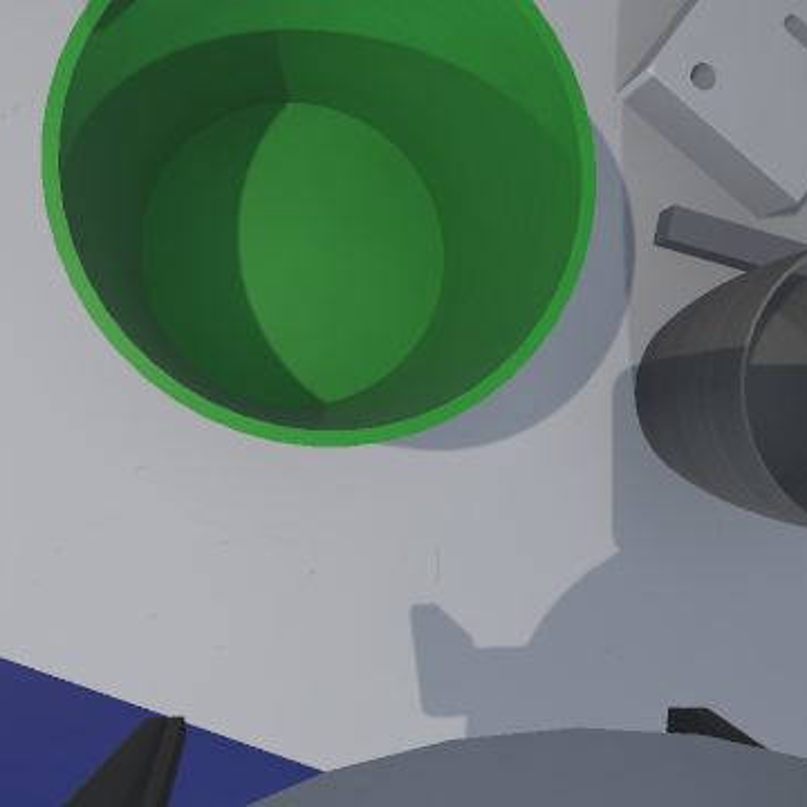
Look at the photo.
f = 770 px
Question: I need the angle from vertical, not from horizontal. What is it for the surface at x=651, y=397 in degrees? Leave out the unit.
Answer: 12

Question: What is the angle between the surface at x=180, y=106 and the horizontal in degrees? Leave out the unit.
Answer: 83

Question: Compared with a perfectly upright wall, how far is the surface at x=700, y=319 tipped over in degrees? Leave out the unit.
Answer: 6

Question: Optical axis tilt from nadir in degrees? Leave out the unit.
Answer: 13

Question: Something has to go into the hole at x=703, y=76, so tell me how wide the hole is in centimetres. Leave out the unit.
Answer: 0.9

